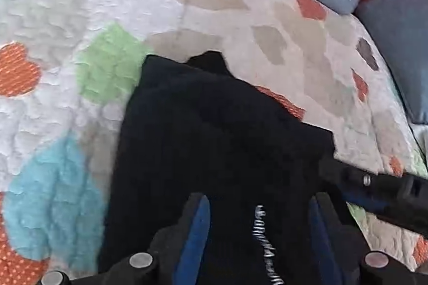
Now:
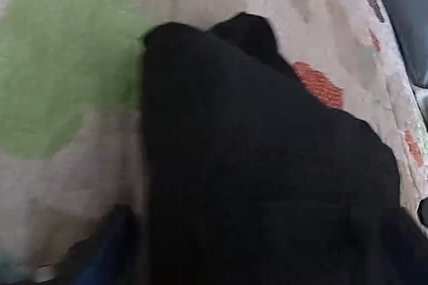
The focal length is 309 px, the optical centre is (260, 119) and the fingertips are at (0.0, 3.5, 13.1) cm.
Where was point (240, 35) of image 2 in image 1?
[204, 63]
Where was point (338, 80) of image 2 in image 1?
[301, 103]
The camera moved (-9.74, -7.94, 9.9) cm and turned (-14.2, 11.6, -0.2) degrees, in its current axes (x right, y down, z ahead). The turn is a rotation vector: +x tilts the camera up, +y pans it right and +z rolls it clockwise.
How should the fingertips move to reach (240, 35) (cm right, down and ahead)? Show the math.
Match in image 1: (204, 63)
Lens distortion: small
With the camera's turn undone = (204, 63) rotated by (14.2, -11.6, 0.2) degrees = (128, -29)
Parallax in x = 128 - 240 = -112 px
Pixels from centre = 128 - 260 = -132 px
Depth = (focal length * move right - pixels from centre * move ahead) / parallax = (309 * (-9.74) - (-132) * 9.9) / (-112) = (-3009.66 - (-1306.8)) / (-112) = -1702.86 / (-112) = 15.2 cm
Right of the camera = (x - centre x) * depth / focal length = (240 - 260) * 15.2 / 309 = -1.0 cm
Down from the camera = (y - centre y) * depth / focal length = (35 - 119) * 15.2 / 309 = -4.1 cm
From the fingertips = (right, down, depth) - fingertips = (-1.0, -4.1, 15.2) - (0.0, 3.5, 13.1) = (-1.0, -7.6, 2.1) cm
If I closed now, would that point be between the fingertips? no
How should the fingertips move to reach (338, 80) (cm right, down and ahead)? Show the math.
Match in image 1: (301, 103)
Lens distortion: small
With the camera's turn undone = (301, 103) rotated by (14.2, -11.6, 0.2) degrees = (238, 24)
Parallax in x = 238 - 338 = -100 px
Pixels from centre = 238 - 260 = -22 px
Depth = (focal length * move right - pixels from centre * move ahead) / parallax = (309 * (-9.74) - (-22) * 9.9) / (-100) = (-3009.66 - (-217.8)) / (-100) = -2791.86 / (-100) = 27.9 cm
Right of the camera ≈ 7.3 cm
Down from the camera ≈ -3.6 cm
From the fingertips = (right, down, depth) - fingertips = (7.3, -3.6, 27.9) - (0.0, 3.5, 13.1) = (7.3, -7.1, 14.8) cm
If I closed now, would that point be between the fingertips? no
